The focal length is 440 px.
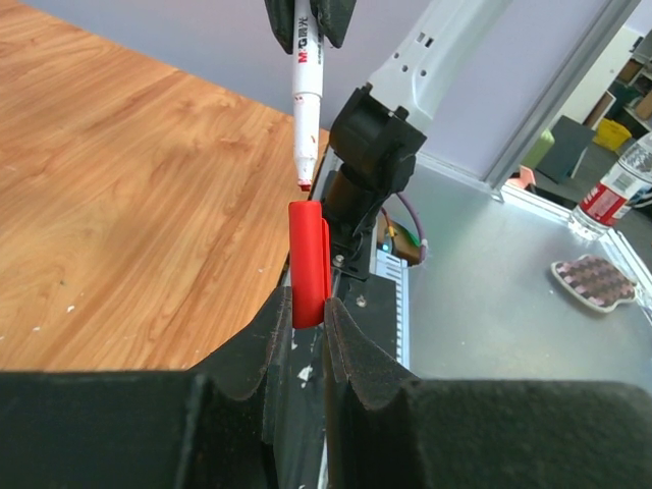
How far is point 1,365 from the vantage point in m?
0.267

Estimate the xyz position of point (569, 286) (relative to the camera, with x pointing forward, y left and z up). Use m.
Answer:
(0.590, -0.322, -0.056)

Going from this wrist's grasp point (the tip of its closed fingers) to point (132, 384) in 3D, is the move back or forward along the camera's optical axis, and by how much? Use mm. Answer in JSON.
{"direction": "back", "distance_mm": 115}

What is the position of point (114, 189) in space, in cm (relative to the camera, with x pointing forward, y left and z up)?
(42.5, 20.9, 5.4)

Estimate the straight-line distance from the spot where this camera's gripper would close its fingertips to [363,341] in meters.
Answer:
0.051

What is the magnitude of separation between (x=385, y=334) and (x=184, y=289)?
0.185 metres

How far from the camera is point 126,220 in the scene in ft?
1.316

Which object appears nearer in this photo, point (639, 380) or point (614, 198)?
point (639, 380)

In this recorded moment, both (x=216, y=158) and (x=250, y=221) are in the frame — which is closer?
(x=250, y=221)

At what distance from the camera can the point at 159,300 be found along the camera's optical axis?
1.141 feet

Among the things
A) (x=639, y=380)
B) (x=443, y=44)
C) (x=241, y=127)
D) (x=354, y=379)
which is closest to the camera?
(x=354, y=379)

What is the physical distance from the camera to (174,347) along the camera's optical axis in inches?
12.67

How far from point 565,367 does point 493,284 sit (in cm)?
12.1

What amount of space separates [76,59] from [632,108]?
20.475ft

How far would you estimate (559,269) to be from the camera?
621 millimetres

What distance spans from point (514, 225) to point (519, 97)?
205 millimetres

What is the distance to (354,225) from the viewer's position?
0.494 meters

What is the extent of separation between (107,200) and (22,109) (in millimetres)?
171

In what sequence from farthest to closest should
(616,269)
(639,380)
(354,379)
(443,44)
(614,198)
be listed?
1. (614,198)
2. (616,269)
3. (639,380)
4. (443,44)
5. (354,379)

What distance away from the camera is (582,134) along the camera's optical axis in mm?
3723

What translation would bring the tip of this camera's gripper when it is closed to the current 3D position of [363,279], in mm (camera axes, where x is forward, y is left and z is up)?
(307, -44, -16)

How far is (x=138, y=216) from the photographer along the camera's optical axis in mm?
410

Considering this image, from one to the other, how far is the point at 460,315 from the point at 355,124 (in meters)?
0.232

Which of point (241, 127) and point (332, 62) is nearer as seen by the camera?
point (241, 127)

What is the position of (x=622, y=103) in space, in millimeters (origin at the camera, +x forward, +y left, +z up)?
(5283, -3501, 1664)

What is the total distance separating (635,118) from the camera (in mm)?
5104

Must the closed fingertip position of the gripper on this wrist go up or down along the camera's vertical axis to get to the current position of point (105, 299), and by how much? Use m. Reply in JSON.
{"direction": "down", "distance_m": 0.022}
